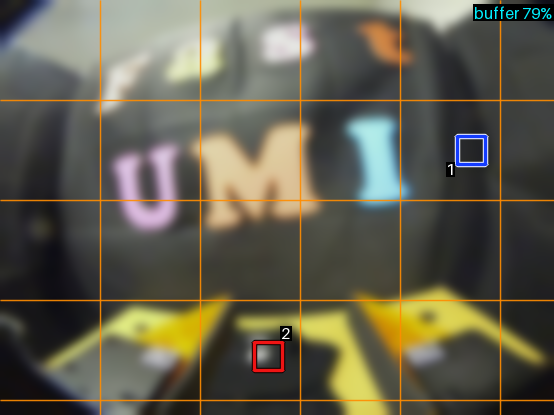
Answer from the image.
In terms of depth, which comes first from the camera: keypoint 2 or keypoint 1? Keypoint 2
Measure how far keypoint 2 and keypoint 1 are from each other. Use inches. 37.0 inches
